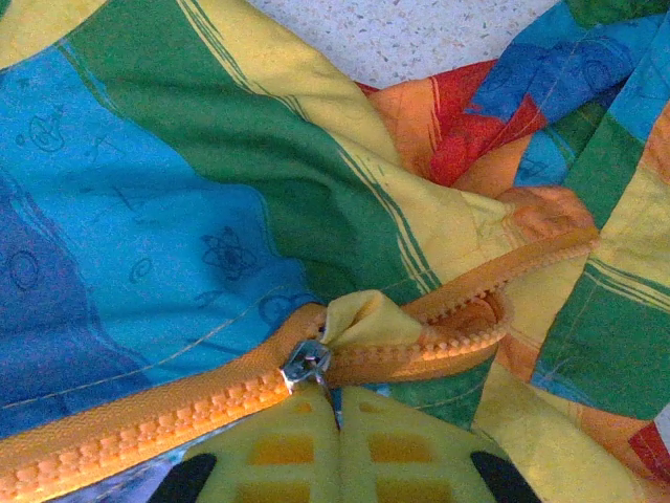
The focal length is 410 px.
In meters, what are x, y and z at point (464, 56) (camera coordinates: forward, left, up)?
(0.215, -0.067, 0.105)

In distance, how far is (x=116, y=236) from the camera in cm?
14.3

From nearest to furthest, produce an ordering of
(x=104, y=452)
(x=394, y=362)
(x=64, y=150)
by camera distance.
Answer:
(x=104, y=452), (x=394, y=362), (x=64, y=150)

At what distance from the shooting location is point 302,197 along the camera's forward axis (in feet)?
0.507

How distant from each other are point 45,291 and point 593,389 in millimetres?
210

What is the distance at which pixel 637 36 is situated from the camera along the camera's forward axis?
0.613ft

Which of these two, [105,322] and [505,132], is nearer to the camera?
[105,322]

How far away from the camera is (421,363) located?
0.386 ft

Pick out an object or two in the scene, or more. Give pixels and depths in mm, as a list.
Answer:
- jacket (127,220): 145 mm

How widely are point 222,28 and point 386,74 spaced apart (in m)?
0.083

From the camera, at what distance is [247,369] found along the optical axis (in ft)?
0.334

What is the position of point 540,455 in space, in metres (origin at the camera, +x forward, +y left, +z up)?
(0.141, -0.071, -0.070)

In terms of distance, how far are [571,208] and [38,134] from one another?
21.6 cm

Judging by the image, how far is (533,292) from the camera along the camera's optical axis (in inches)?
6.51

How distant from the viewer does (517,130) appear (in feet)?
0.560

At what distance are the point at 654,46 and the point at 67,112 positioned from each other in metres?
0.257

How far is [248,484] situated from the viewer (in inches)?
2.32

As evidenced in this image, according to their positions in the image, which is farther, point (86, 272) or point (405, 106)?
point (405, 106)
